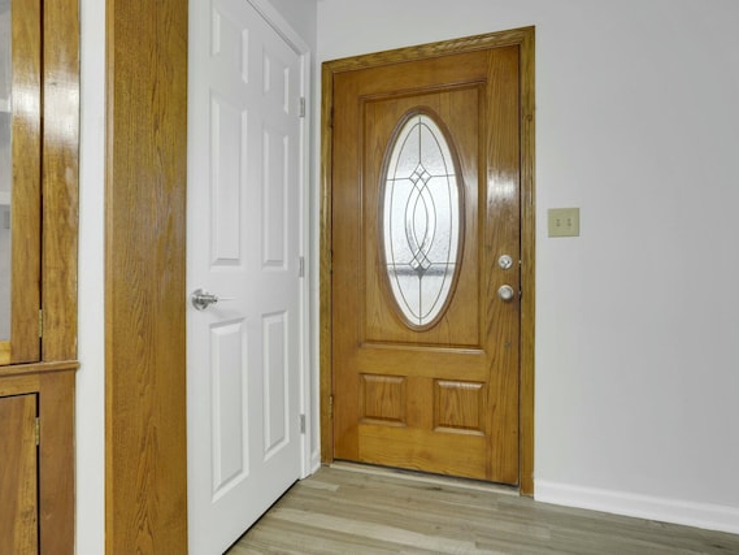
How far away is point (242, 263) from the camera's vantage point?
1.51 m

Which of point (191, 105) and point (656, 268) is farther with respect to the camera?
point (656, 268)

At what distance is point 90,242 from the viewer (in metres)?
1.05

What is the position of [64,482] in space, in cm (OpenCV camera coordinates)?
(-72, 49, 101)

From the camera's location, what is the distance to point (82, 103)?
104 cm

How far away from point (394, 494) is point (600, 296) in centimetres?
121

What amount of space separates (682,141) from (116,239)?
1949mm

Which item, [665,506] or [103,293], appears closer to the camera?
[103,293]

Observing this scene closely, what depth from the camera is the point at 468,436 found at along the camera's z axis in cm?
185

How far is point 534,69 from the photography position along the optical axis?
5.60ft

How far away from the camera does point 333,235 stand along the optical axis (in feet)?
6.74

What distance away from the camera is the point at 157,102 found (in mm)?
1148

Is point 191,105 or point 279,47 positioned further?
point 279,47

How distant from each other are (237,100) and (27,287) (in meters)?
0.87

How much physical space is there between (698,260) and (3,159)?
217 centimetres

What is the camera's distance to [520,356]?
1.76m

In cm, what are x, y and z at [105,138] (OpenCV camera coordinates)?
(-64, -34, 103)

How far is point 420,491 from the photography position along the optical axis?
5.89 feet

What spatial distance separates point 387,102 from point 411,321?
3.47 feet

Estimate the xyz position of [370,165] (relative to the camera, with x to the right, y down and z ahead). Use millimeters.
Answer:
(10, -541, 1986)

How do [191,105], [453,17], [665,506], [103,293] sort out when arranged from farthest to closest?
[453,17] > [665,506] > [191,105] > [103,293]

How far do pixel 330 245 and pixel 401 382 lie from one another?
757 mm

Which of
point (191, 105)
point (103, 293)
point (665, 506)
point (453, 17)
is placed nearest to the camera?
point (103, 293)
